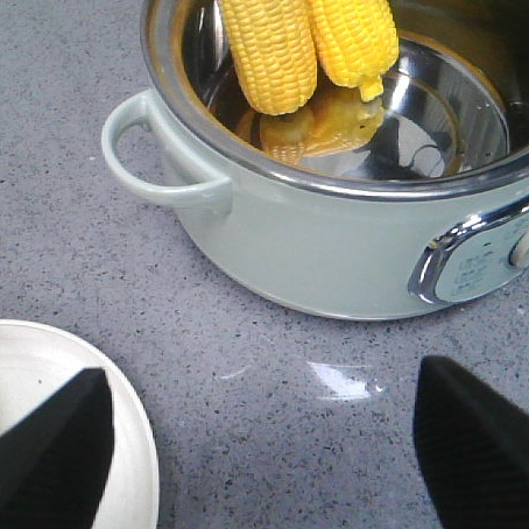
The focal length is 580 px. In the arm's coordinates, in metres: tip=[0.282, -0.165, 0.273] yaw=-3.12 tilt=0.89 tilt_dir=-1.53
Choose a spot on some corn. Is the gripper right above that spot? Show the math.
Corn: pixel (354, 34)
Spot straight below the gripper: (266, 510)
Error right in the picture ≈ 0.052 m
Error up in the picture ≈ 0.242 m
Picture right, in the arm's axes = (cos(yaw), sin(yaw)) = (cos(-3.12), sin(-3.12)) = (-1.000, -0.022)
Picture up, in the arm's axes = (-sin(yaw), cos(yaw)) = (0.022, -1.000)
Move = error right · picture right + error up · picture up = 0.052 · (-1.000, -0.022) + 0.242 · (0.022, -1.000) = (-0.047, -0.243) m
New position = tip + move = (0.282, -0.165) + (-0.047, -0.243) = (0.235, -0.408) m
Length of the move = √((-0.047)² + (-0.243)²) = 0.248 m
Lined up (within 0.02 m)? 0.248 ≥ 0.02, so no
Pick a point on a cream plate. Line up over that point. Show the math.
Cream plate: pixel (15, 361)
Spot straight below the gripper: (266, 510)
Error right in the picture ≈ -0.142 m
Error up in the picture ≈ 0.078 m
Picture right, in the arm's axes = (cos(yaw), sin(yaw)) = (cos(-3.12), sin(-3.12)) = (-1.000, -0.022)
Picture up, in the arm's axes = (-sin(yaw), cos(yaw)) = (0.022, -1.000)
Move = error right · picture right + error up · picture up = -0.142 · (-1.000, -0.022) + 0.078 · (0.022, -1.000) = (0.144, -0.075) m
New position = tip + move = (0.282, -0.165) + (0.144, -0.075) = (0.426, -0.240) m
Length of the move = √(0.144² + (-0.075)²) = 0.162 m
Lined up already (within 0.02 m)? 0.162 ≥ 0.02, so no
